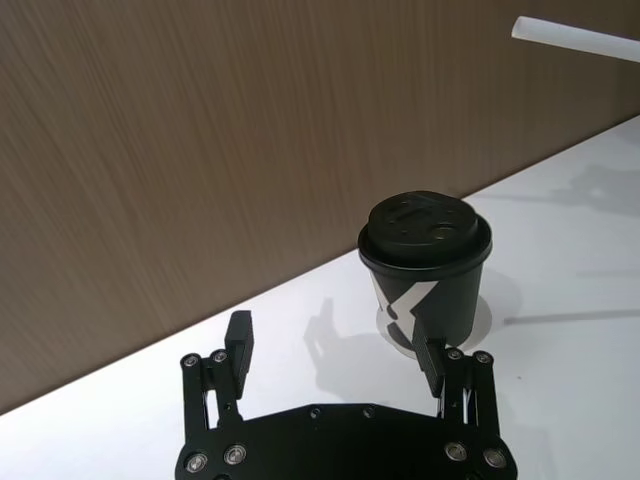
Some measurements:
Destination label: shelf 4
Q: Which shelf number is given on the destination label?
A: The destination label gives shelf number 4.
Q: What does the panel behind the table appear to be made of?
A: The panel appears to be made of wood or a wood-grain laminate.
Q: Looking at this photo, what's the depth of the point at (79, 392)? (in cm) Format: JSON
A: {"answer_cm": 33.5}
Q: What's the distance from my viewpoint to the point at (391, 275)? (in cm) Format: JSON
A: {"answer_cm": 24.3}
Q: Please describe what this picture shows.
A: The picture shows a black gripper in front of a dark lidded cup with a pale design, standing on a white surface beside a brown wood-grain panel, with a white rod-like object at the upper right.
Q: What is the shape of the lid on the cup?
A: The lid is round.
Q: Camera-to-cup at pixel (424, 267) range? (in cm) Format: JSON
A: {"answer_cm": 23.5}
